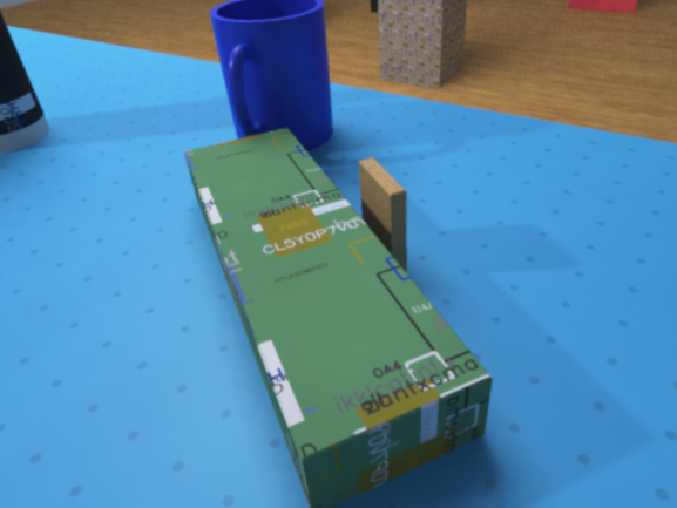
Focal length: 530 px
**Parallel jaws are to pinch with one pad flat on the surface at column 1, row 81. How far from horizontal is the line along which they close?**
0°

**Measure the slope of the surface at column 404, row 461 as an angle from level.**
90°

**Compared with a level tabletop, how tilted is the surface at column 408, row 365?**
0°

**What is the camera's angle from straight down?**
52°

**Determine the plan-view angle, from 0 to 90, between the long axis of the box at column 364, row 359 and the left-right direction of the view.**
68°

